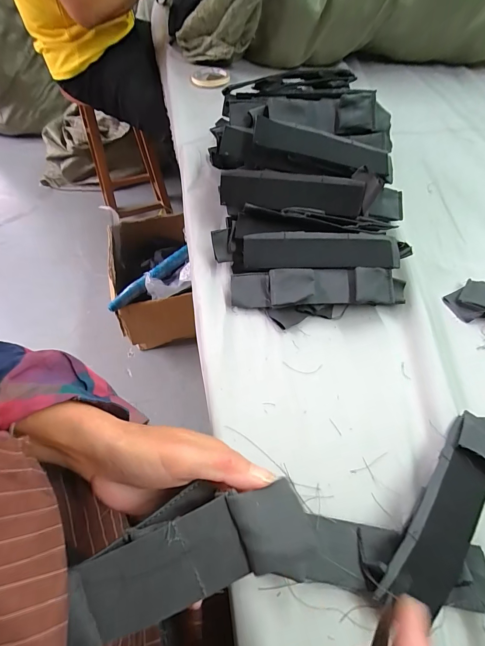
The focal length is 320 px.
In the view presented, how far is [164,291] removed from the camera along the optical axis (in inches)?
38.60

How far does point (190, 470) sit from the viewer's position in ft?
0.649

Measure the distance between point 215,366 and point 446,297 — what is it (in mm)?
320

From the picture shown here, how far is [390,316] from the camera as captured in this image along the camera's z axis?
0.414 meters

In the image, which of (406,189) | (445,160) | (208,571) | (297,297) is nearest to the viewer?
(208,571)

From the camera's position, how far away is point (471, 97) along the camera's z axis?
0.785 metres

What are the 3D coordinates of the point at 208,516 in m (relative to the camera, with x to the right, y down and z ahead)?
(-0.019, 0.111, 0.186)

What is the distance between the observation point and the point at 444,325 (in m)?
0.407

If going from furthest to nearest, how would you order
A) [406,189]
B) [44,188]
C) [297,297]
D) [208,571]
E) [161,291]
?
[44,188]
[161,291]
[406,189]
[297,297]
[208,571]

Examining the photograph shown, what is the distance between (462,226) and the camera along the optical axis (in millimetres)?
539

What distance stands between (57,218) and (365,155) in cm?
166.9

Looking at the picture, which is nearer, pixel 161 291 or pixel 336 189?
pixel 336 189

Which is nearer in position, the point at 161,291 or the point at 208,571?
the point at 208,571

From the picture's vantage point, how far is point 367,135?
1.489 ft

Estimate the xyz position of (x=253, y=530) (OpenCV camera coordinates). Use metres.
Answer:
(0.006, 0.117, 0.182)

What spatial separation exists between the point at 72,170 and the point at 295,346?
70.99 inches

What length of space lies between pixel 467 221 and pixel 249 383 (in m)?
0.485

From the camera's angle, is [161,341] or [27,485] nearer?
[27,485]

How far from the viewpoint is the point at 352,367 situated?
0.375 meters

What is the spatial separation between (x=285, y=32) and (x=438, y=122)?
1.401 feet

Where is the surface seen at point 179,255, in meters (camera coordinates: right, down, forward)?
(-0.208, -0.225, 1.075)

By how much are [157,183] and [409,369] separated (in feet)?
4.993

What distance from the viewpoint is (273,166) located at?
430mm
